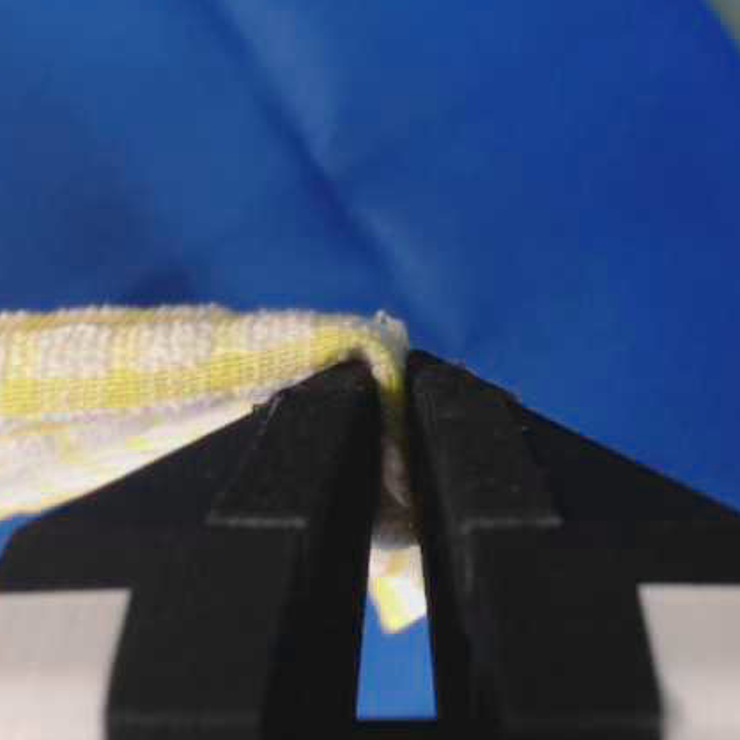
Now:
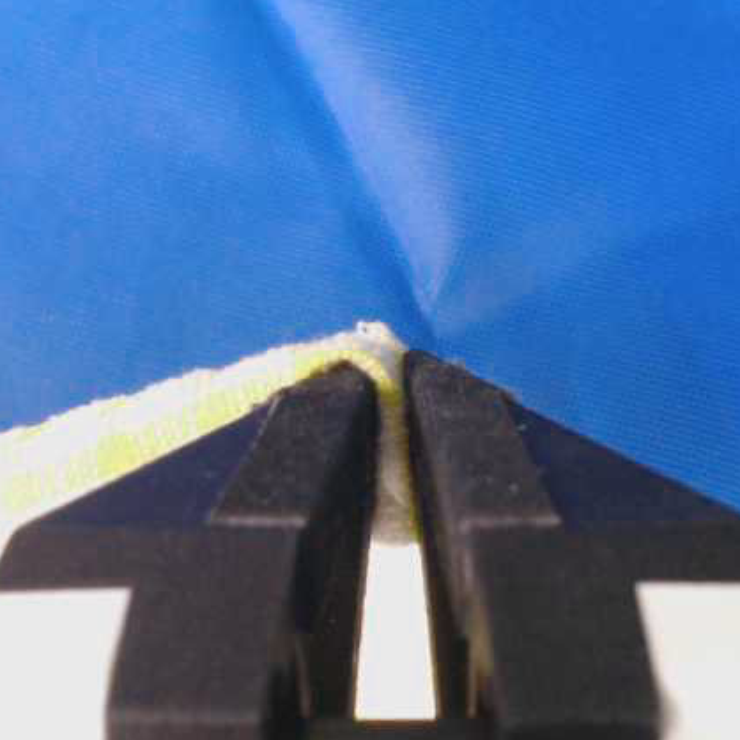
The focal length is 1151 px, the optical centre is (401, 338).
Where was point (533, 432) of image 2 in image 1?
on the gripper
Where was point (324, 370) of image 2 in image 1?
on the gripper
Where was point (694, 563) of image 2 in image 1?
on the gripper
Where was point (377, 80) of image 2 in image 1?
out of view
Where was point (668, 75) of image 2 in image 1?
out of view
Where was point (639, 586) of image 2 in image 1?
on the gripper
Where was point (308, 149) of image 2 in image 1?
[238, 51]
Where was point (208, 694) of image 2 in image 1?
on the gripper
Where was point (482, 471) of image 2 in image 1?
on the gripper
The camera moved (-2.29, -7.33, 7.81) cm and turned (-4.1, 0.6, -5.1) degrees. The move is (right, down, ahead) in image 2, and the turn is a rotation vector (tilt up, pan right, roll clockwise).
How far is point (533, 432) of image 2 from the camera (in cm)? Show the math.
Match in image 1: it moves with the camera, so can't triangulate
Estimated depth ≈ 11.4 cm
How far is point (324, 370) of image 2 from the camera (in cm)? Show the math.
Match in image 1: it moves with the camera, so can't triangulate
Estimated depth ≈ 14.0 cm
